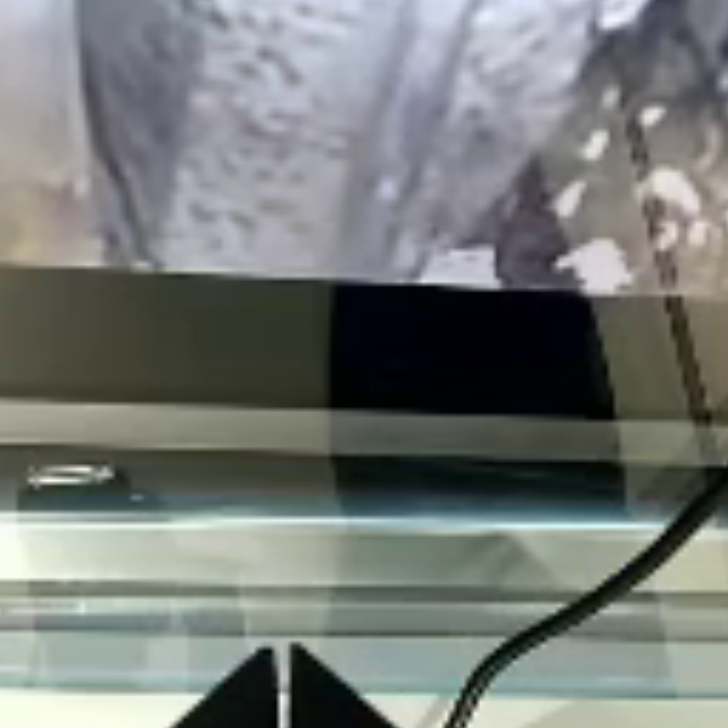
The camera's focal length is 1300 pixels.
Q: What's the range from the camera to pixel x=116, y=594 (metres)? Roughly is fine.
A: 0.57 metres
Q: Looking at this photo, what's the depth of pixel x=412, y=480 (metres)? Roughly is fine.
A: 0.62 metres
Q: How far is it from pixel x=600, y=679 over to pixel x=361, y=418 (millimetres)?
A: 167 millimetres
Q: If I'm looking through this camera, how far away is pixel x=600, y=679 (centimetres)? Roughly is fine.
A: 62 centimetres
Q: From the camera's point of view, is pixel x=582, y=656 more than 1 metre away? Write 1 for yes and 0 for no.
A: 0
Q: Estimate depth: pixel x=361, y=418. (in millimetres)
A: 617 millimetres
